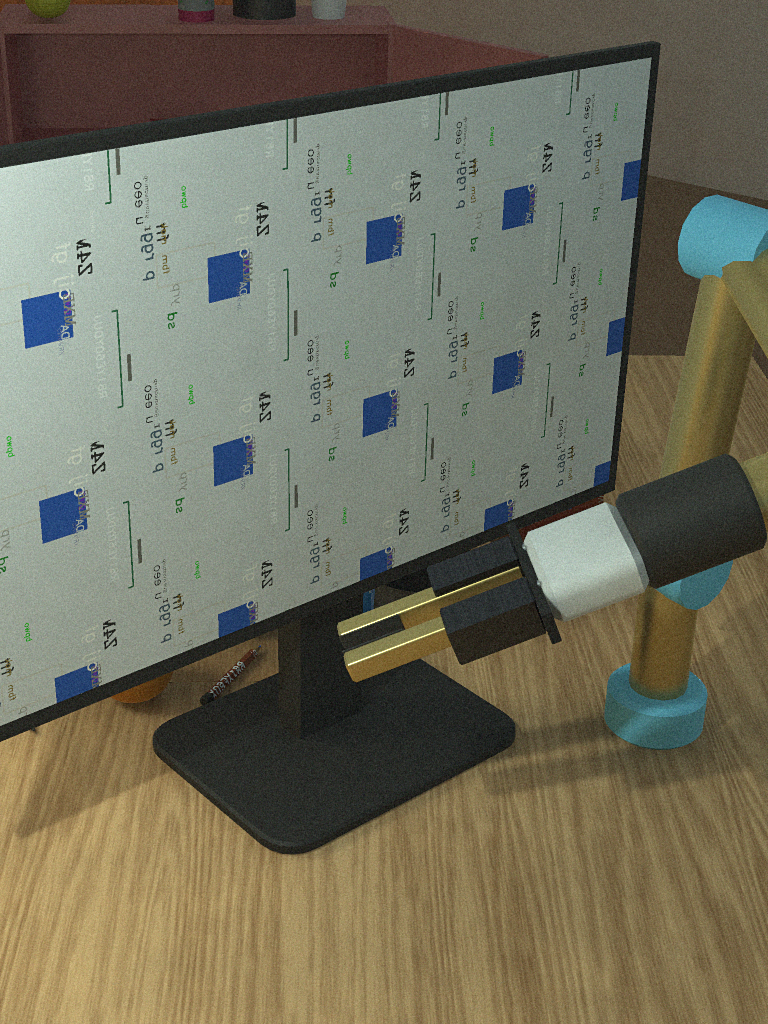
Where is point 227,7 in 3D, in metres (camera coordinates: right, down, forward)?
(-0.230, -0.742, 2.278)

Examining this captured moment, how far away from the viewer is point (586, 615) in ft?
4.14

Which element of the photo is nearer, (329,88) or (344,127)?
(344,127)

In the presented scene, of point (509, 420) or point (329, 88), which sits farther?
point (329, 88)

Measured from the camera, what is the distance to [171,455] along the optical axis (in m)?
0.90

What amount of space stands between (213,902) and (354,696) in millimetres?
207

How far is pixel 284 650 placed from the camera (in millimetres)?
1066

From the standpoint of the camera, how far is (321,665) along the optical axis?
106.9 centimetres

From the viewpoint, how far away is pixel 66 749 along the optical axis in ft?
3.56

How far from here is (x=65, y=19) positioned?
2.16 metres

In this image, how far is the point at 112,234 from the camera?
819 millimetres

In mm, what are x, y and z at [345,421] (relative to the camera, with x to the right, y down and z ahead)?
(-24, -57, 984)

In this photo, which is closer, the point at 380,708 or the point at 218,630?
the point at 218,630

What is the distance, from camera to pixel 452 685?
45.23 inches

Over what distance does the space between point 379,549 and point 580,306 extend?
226mm

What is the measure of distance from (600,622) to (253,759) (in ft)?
1.10

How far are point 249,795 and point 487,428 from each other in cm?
29.8
